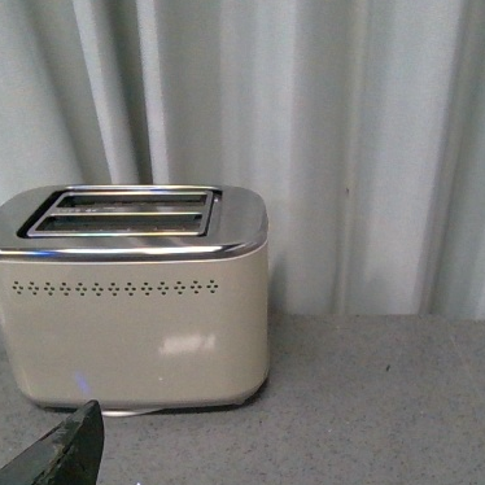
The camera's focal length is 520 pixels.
Query: Which way is the toaster seen at (127,289), left or right of the gripper jaws?
Result: Left
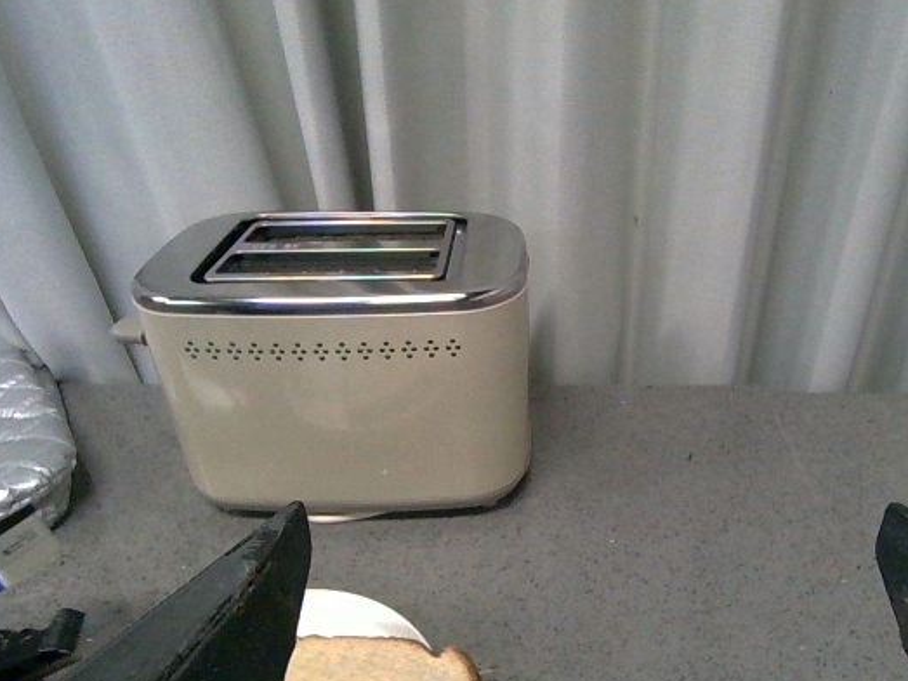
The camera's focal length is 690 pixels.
Query: Which way is the toaster seen at (339,353), left or right of the gripper jaws?
Result: Left
